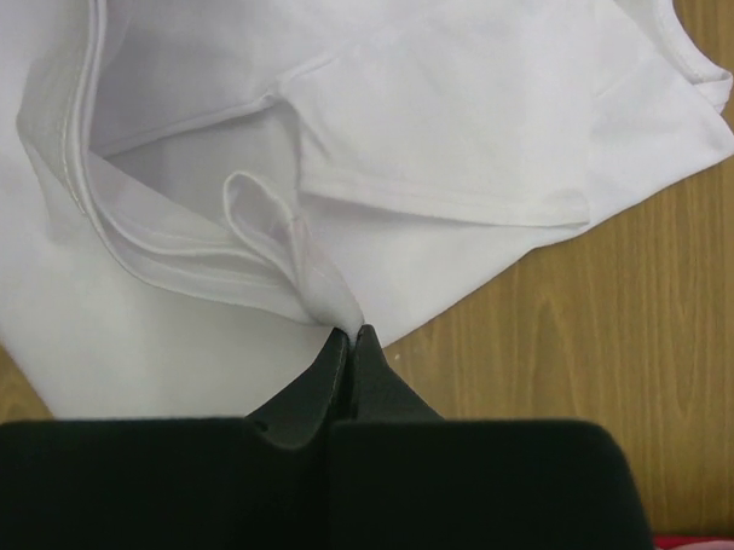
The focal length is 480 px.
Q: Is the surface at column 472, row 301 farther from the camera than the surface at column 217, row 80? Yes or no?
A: yes
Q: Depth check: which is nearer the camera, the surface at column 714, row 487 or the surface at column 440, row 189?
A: surface at column 440, row 189
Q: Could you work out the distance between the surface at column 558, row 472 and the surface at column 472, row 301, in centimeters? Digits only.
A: 23.9
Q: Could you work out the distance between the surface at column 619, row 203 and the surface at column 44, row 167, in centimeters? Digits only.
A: 29.7
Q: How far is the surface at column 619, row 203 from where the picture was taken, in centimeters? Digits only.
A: 27.1
